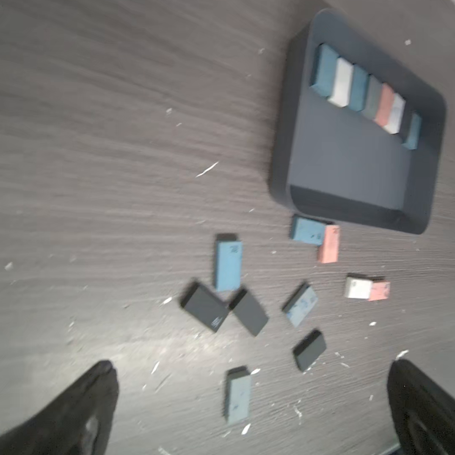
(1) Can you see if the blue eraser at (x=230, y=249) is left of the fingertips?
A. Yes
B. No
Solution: A
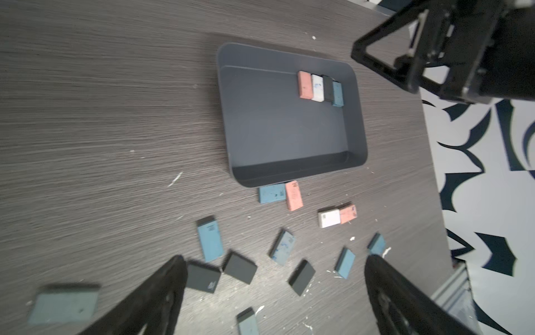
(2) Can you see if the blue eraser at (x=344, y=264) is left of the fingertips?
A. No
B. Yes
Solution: A
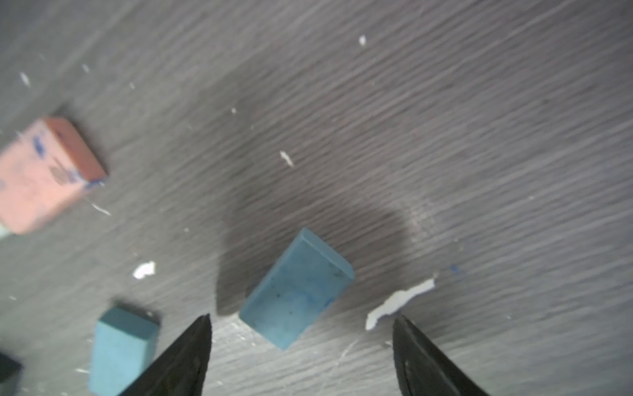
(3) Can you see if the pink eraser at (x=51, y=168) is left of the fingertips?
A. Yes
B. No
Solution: A
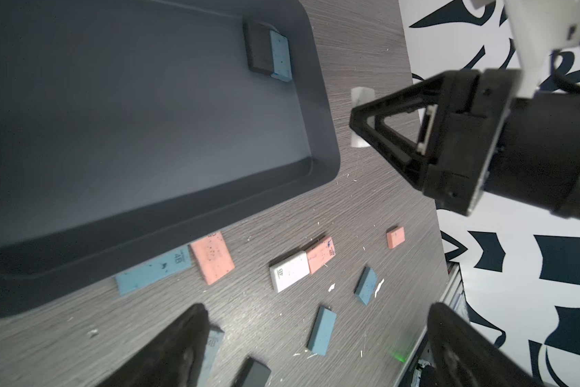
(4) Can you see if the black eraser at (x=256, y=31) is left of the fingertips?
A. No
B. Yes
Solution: B
